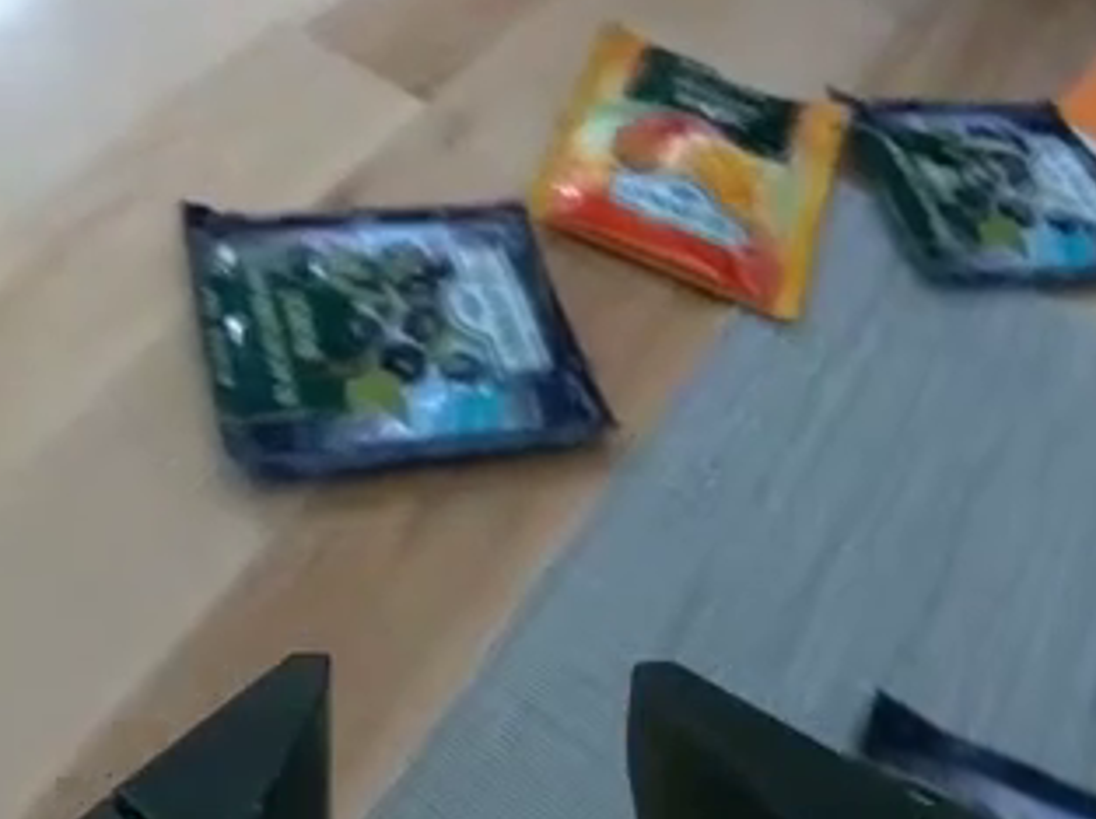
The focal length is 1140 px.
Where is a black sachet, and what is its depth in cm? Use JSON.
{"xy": [393, 330], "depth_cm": 22.0}
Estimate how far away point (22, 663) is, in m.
0.176
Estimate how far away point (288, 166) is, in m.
0.249
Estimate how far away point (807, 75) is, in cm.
30.2
